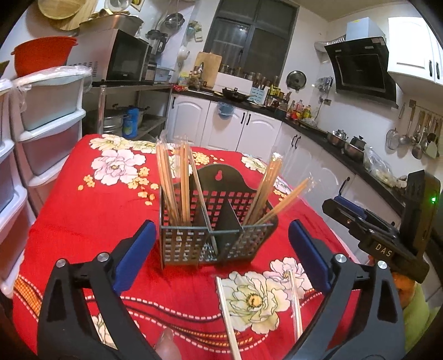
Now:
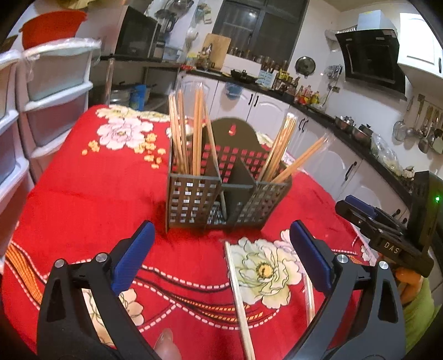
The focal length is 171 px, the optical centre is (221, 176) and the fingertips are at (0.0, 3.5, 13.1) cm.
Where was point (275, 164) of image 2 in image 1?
[262, 202]
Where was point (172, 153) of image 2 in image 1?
[162, 202]
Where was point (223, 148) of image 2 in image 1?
[211, 193]
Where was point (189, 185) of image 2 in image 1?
[180, 234]
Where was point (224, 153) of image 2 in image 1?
[212, 197]
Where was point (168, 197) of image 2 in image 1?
[161, 243]
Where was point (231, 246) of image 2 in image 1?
[222, 281]
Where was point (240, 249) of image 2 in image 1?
[231, 282]
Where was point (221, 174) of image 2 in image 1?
[210, 216]
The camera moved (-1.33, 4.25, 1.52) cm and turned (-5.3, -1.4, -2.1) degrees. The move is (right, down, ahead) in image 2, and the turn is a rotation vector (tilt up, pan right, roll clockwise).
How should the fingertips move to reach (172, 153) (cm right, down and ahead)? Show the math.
Same point in image 1: (162, 202)
Lens distortion: small
Corrected for the turn = (162, 202) rotated by (5.3, 1.4, 2.1) degrees = (167, 184)
Shift in y = 184 − 153 = 31 px
Pixels from centre = 184 − 176 = 8 px
Depth = (focal length × move down − pixels from centre × move ahead) / shift = (171 × 4.25 − 8 × 1.52) / 31 = (726.75 − 12.16) / 31 = 714.59 / 31 = 23.1 cm
Right of the camera ≈ -6.8 cm
Down from the camera ≈ -3.2 cm
From the fingertips = (right, down, depth) − fingertips = (-6.8, -3.2, 23.1) − (0.0, 3.5, 13.1) = (-6.8, -6.7, 10.0) cm
Between the fingers? no
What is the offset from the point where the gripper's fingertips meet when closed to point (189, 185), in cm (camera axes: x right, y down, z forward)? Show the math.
Same point in image 1: (180, 234)
Lens distortion: too large to triangulate
Depth ≈ 20.0 cm
Right of the camera = (x − centre x) × depth / focal length = (189 − 221) × 20.0 / 171 = -3.7 cm
Down from the camera = (y − centre y) × depth / focal length = (185 − 176) × 20.0 / 171 = 1.1 cm
From the fingertips = (right, down, depth) − fingertips = (-3.7, 1.1, 20.0) − (0.0, 3.5, 13.1) = (-3.7, -2.4, 6.9) cm
Between the fingers? no
